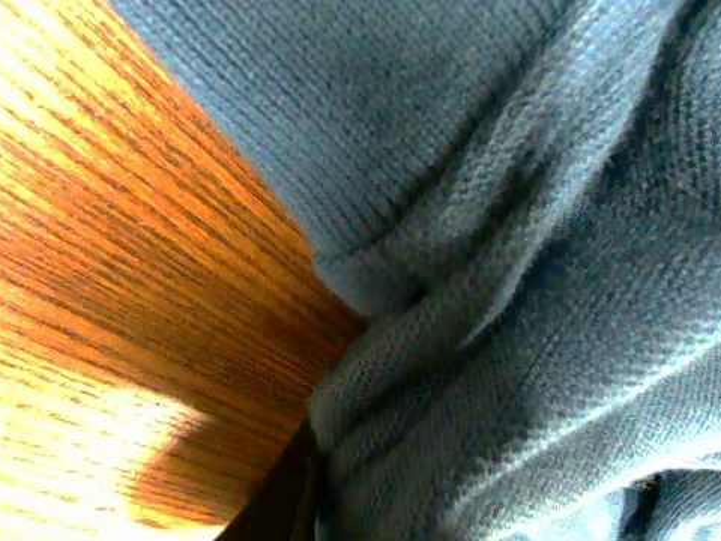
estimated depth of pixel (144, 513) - 8.9 centimetres.
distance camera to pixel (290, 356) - 8.4 centimetres.
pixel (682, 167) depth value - 6.2 centimetres.
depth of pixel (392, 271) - 6.9 centimetres.
